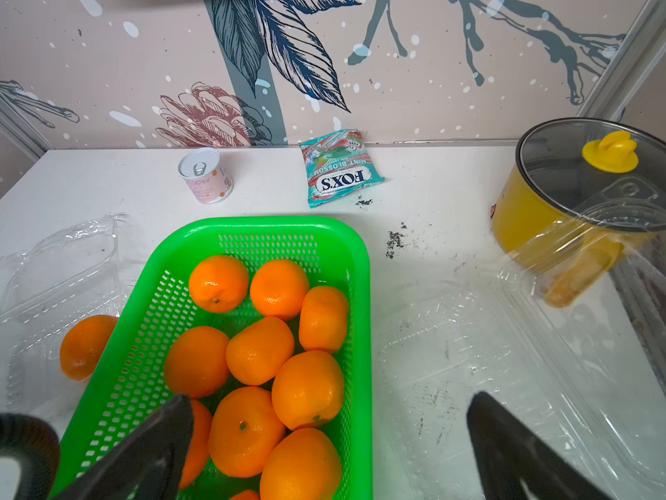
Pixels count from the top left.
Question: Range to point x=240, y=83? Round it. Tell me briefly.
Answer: 54 cm.

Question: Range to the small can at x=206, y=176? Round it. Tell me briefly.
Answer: 47 cm.

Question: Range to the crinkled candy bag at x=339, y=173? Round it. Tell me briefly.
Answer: 49 cm.

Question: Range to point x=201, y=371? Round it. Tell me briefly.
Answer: 30 cm.

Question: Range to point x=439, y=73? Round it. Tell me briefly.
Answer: 49 cm.

